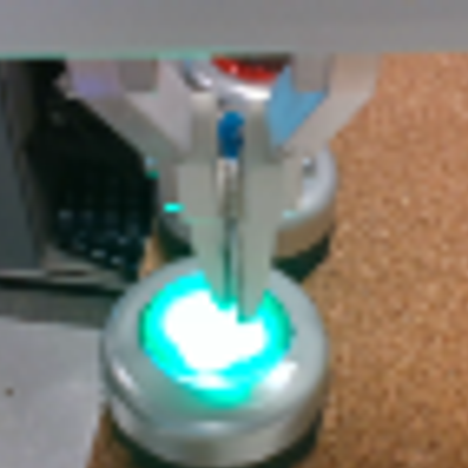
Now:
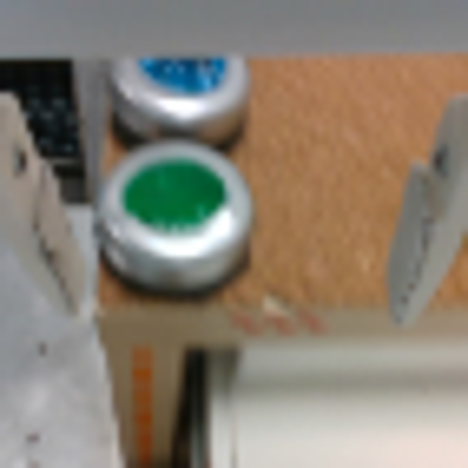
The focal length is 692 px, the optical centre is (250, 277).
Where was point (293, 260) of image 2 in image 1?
[382, 441]
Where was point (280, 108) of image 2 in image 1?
[376, 225]
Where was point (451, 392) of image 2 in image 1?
out of view
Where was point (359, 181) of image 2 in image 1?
out of view
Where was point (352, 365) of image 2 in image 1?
out of view
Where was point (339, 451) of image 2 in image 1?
out of view
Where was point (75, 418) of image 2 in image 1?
out of view
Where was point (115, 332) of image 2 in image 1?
out of view
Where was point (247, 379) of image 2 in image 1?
out of view
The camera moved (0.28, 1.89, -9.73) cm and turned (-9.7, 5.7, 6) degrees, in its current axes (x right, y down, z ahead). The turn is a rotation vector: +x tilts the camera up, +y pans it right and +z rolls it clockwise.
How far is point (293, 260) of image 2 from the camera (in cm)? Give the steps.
In image 1: (382, 441)
Lens distortion: small
Corrected for the turn = (382, 441) rotated by (9.7, -5.7, -6) degrees = (319, 309)
Shift in y = 309 - 260 = 49 px
Pixels from centre = 309 - 277 = 32 px
Depth = (focal length × move down - pixels from centre × move ahead) / shift = (692 × 1.89 - 32 × (-9.73)) / 49 = (1307.88 - (-311.36)) / 49 = 1619.24 / 49 = 33.0 cm
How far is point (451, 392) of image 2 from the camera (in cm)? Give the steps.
In image 1: out of view, so can't triangulate
Estimated depth ≈ 42.3 cm
